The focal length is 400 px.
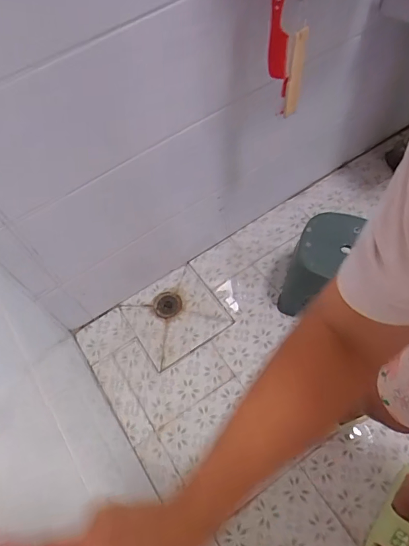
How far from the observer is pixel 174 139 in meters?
1.062

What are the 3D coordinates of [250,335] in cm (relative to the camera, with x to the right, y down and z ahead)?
(16.1, 21.7, 140.9)

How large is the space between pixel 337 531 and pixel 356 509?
3.13 inches

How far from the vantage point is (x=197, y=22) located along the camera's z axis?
0.842 metres

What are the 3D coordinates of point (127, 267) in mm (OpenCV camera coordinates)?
(-268, -20, 1380)

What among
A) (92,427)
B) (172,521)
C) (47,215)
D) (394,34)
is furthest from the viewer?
(394,34)

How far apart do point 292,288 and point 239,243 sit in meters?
0.327

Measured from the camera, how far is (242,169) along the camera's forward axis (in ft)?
4.559

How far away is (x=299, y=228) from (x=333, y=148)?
14.55 inches

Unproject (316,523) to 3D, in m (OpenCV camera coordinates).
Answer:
(0.319, 0.717, 1.178)

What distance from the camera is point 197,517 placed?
0.325m

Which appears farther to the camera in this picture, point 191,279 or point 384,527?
point 191,279

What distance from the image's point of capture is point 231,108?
1.118m

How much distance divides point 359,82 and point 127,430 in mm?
1430

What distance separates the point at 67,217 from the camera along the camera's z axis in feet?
3.468

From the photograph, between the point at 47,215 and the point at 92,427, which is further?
the point at 92,427

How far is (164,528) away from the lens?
1.042 feet

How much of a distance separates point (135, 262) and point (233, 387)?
0.533m

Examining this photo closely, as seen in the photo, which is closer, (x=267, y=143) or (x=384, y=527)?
(x=384, y=527)

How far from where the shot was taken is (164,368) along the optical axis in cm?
139.1

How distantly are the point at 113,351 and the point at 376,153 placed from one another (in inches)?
55.55

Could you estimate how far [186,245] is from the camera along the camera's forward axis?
150.6 cm

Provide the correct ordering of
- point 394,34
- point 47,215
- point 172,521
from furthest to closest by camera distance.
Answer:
1. point 394,34
2. point 47,215
3. point 172,521
